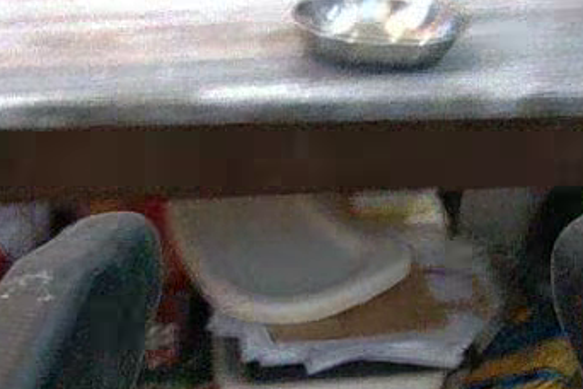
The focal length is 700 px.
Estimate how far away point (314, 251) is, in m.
0.983
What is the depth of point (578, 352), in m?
0.095
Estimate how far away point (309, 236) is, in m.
1.013
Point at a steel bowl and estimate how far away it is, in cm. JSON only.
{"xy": [352, 43], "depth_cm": 47.9}
